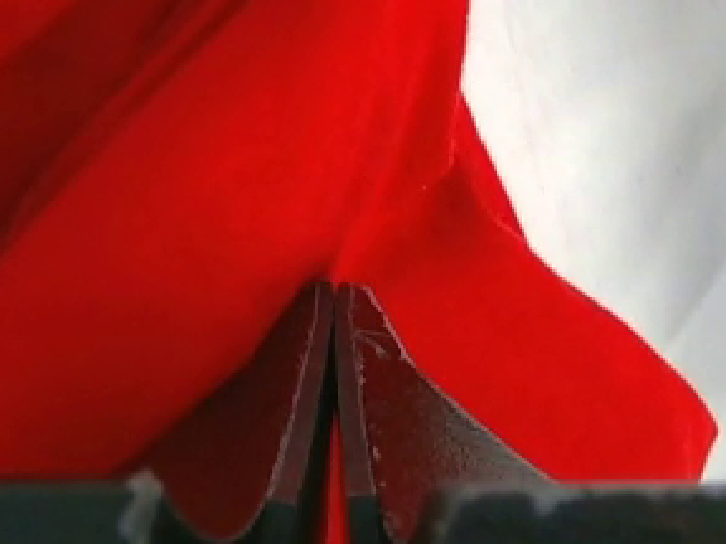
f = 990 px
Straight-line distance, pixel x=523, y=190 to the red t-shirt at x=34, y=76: 12.5 centimeters.
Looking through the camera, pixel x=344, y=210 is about 13.8 centimeters away.
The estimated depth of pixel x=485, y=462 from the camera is 8.3 centimeters.
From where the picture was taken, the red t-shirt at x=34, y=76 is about 12.4 centimeters away.
